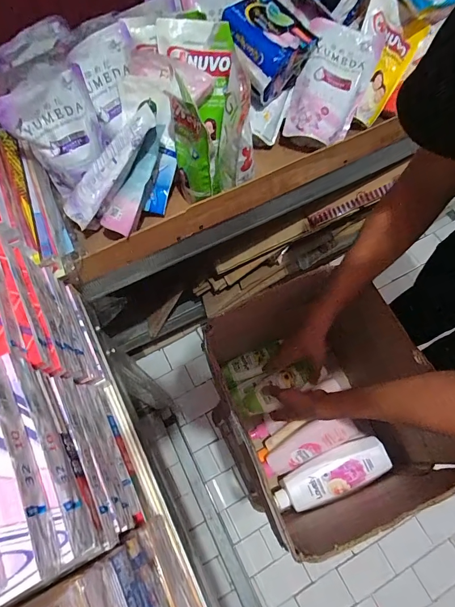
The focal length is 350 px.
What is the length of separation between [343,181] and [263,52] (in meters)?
0.288

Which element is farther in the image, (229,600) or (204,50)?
(229,600)

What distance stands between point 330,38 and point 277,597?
1.387 metres

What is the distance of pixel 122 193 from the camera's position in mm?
549

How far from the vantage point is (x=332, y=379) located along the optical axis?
80.3 centimetres

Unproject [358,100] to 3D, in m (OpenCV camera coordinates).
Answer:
(0.238, -0.367, 0.642)

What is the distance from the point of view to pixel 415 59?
0.674 metres

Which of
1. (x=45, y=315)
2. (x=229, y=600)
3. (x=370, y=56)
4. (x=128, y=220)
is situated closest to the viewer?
(x=45, y=315)

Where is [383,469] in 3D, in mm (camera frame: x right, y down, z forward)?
(292, 312, 664)

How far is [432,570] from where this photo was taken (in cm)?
104.3

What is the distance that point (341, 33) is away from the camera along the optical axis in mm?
637

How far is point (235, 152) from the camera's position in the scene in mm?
545

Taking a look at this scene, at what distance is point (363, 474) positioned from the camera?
2.168ft

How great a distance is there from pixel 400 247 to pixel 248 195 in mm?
266

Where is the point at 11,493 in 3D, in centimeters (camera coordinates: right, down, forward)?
(-13.7, 12.1, 22.5)

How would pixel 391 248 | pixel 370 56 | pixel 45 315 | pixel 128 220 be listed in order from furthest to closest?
pixel 370 56 > pixel 128 220 > pixel 391 248 > pixel 45 315

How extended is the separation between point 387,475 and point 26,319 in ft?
2.194

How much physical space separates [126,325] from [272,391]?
582 mm

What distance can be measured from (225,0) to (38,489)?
773 millimetres

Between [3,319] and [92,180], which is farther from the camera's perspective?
[92,180]

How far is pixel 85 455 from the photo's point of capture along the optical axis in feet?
1.108

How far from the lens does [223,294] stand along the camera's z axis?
99.3 centimetres
